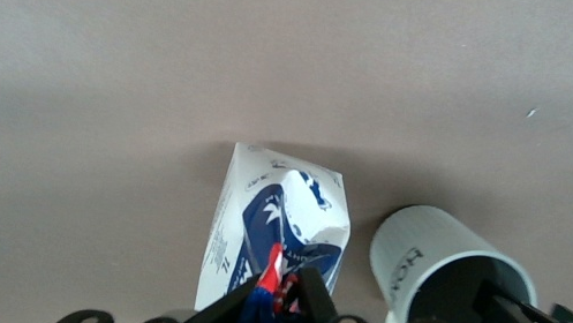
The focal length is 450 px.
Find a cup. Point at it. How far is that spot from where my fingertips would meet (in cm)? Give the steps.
Where the fingertips would meet: pixel (285, 309), depth ≈ 16.4 cm
Cup: pixel (431, 262), depth ≈ 26.6 cm
Forward = object depth − fingertip depth = 26.6 − 16.4 = 10.2 cm
Right of the fingertips ≈ 8.1 cm
Down from the fingertips ≈ 1.1 cm
Straight-line distance = √(forward² + right² + down²) = √(10.2² + 8.1² + 1.1²) = 13.1 cm
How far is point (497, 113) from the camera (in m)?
0.34
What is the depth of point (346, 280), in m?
0.35
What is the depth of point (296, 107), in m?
0.32
